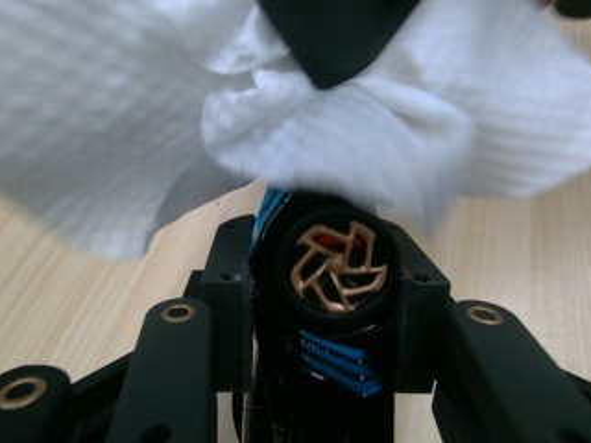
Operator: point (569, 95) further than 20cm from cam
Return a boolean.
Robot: false
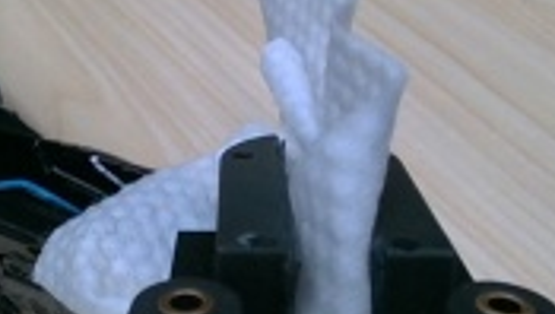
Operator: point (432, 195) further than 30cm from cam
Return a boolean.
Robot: false
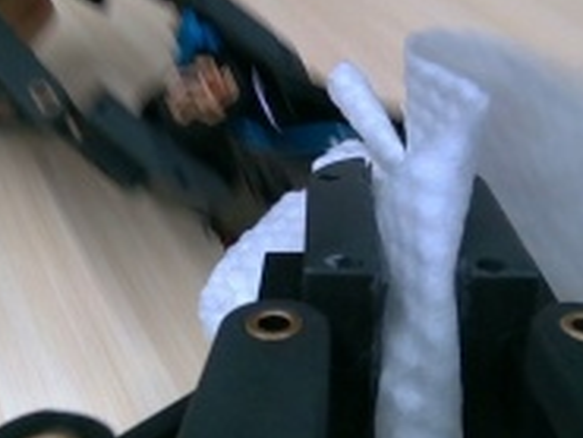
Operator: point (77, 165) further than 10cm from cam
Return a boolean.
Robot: true
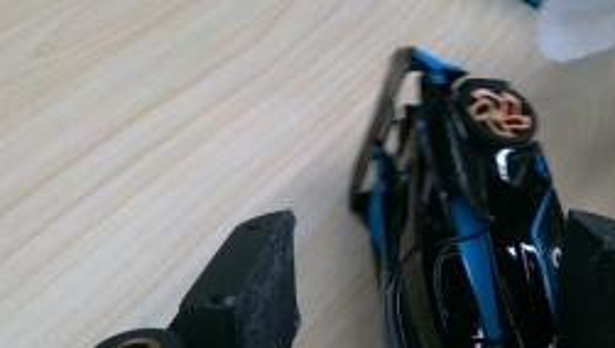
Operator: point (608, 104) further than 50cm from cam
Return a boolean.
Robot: false
